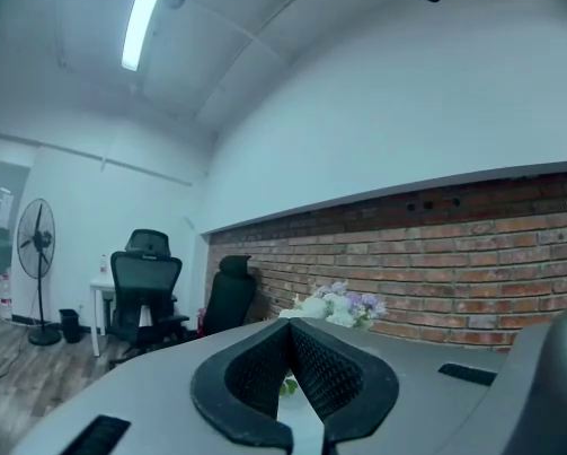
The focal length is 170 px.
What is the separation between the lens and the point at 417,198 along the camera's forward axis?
2.060 feet

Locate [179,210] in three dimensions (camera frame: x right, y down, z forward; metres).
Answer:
(-1.455, -0.246, 2.192)

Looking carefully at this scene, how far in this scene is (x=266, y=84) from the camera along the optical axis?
170.7 cm

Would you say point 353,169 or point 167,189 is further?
point 167,189

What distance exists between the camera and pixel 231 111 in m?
2.173

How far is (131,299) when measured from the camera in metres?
0.929

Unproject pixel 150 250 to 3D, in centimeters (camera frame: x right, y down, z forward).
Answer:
(-94.0, 15.2, 102.8)

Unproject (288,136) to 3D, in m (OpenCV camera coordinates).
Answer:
(0.031, -0.664, 1.161)

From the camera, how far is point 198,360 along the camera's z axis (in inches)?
2.36

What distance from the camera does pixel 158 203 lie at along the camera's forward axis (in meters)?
2.000

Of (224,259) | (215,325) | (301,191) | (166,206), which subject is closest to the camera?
(301,191)

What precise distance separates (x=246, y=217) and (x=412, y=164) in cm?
113.7

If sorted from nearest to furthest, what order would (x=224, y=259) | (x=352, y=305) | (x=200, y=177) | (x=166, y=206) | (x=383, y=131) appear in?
1. (x=352, y=305)
2. (x=383, y=131)
3. (x=224, y=259)
4. (x=166, y=206)
5. (x=200, y=177)

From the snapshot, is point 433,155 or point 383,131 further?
point 383,131

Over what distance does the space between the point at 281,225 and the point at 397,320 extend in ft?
3.017

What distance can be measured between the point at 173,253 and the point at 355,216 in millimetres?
2251

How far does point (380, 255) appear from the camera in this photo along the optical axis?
27.92 inches

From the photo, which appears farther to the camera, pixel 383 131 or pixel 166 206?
pixel 166 206

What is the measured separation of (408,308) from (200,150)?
3.073 m

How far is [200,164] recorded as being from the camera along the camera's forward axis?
2447mm

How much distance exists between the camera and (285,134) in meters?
1.189

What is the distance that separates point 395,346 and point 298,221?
1065 millimetres

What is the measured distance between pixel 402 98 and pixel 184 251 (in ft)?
8.662
